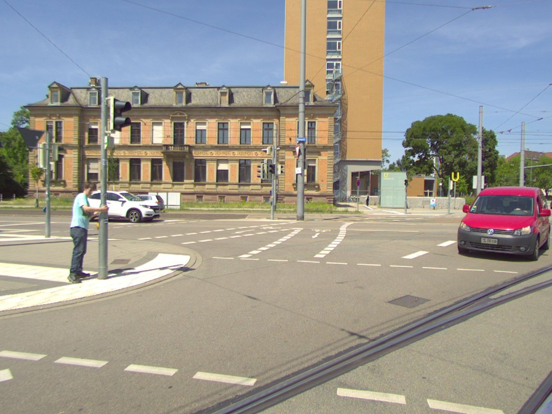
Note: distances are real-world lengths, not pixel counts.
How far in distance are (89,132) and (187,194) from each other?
14.2 metres

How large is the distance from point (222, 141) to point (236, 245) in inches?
1336

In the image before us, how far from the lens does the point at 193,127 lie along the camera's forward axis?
44055mm

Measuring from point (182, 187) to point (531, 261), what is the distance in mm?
38861

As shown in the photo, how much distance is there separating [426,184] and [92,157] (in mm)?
64367

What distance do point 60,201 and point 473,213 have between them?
4263 centimetres

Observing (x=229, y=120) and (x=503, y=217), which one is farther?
(x=229, y=120)

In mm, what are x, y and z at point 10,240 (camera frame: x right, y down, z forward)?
(-8369, 1001, 11808)

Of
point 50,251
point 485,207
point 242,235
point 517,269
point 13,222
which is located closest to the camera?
point 517,269

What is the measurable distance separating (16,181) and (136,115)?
2479cm

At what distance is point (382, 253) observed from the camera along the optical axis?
10.3 meters

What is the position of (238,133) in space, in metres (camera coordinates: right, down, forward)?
(-4.26, -8.07, 43.95)

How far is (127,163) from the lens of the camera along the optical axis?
4441 centimetres

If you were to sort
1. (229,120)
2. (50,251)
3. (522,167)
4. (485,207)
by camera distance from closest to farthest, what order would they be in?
(50,251)
(485,207)
(229,120)
(522,167)

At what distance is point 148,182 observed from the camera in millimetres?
44363

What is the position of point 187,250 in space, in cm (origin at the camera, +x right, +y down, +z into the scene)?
(-248, 116, 1074)

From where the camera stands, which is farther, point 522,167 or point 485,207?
point 522,167

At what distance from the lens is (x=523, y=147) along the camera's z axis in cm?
4945

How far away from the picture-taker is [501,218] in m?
9.96

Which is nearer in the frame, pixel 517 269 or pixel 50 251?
pixel 517 269

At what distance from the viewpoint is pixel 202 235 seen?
1424cm

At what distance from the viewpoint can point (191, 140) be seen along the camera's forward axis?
4415cm

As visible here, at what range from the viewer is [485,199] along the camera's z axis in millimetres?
11889
